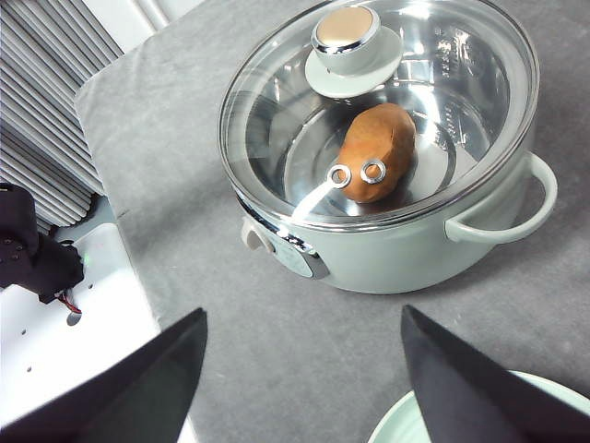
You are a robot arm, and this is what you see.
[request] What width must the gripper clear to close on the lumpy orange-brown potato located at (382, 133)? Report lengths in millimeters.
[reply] ~61 mm
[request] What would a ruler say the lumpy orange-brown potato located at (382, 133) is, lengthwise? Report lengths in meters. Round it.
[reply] ~0.09 m
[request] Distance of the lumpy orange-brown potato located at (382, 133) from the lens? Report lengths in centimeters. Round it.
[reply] ~34 cm
